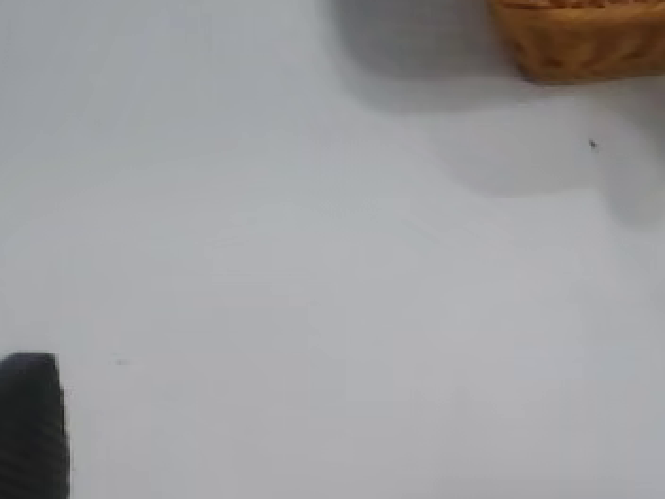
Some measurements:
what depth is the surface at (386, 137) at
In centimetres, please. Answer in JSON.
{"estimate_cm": 46.5}
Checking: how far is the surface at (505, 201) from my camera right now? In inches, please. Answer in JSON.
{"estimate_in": 17.3}
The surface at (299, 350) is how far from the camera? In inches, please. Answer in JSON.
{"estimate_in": 16.1}
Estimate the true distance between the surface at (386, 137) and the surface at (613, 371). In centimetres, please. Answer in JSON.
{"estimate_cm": 15.5}
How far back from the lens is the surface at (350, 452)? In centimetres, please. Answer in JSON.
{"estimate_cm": 38.2}
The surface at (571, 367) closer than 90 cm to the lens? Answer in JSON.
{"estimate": true}
